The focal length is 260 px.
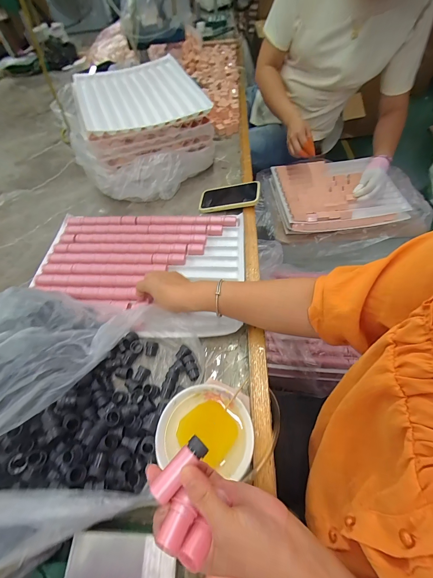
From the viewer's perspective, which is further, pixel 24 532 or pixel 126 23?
pixel 126 23

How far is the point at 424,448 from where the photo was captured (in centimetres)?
19.4

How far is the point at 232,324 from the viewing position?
18.13 inches

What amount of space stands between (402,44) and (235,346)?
100.5 cm

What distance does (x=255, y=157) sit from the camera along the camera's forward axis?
99.0 centimetres

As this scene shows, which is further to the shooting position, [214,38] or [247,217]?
[214,38]

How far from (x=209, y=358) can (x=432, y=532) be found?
323 millimetres

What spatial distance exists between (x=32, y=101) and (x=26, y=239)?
1.214 meters

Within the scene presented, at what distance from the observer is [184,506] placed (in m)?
0.225

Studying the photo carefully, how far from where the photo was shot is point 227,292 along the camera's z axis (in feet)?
1.343

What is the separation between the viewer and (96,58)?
116.4cm

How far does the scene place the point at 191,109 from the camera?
63.8cm

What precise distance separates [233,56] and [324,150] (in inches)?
25.51

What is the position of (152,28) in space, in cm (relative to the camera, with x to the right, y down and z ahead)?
(-21.5, -88.1, 88.2)

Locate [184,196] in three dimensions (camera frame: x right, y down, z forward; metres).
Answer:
(-0.085, -0.250, 0.702)

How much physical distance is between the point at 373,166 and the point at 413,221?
23.0cm

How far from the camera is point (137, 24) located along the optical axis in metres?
0.849

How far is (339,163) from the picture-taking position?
989mm

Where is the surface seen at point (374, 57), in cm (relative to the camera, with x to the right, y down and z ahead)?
(45.9, -67.5, 75.9)

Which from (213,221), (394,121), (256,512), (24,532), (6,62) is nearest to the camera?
(256,512)

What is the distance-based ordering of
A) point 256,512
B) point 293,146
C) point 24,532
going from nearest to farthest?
point 256,512 → point 24,532 → point 293,146

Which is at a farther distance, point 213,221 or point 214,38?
point 214,38

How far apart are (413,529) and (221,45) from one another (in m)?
1.851
